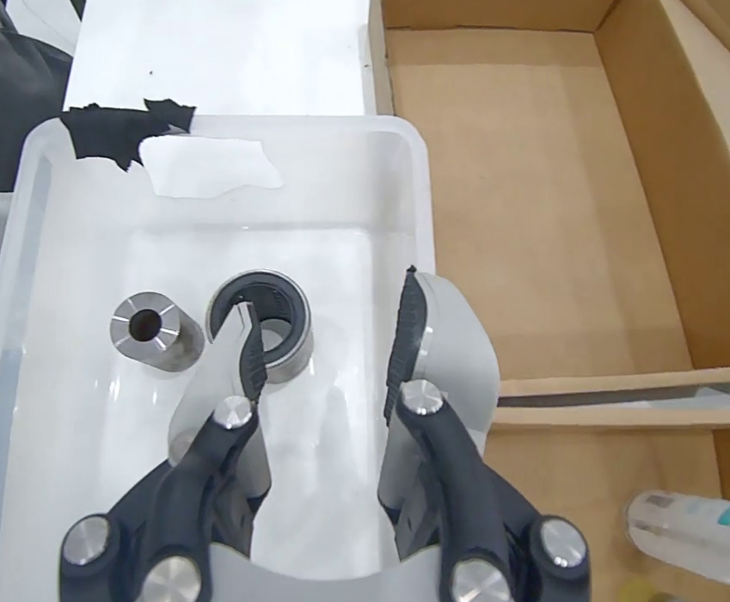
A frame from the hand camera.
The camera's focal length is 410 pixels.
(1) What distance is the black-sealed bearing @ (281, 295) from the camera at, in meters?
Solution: 0.21 m
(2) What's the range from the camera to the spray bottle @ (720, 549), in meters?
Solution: 0.18 m
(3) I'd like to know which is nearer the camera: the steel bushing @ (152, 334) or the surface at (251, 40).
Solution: the steel bushing @ (152, 334)
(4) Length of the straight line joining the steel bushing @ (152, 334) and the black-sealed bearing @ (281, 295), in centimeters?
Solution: 8 cm
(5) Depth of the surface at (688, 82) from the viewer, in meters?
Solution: 0.28 m
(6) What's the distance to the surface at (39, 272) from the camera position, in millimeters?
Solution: 192 mm
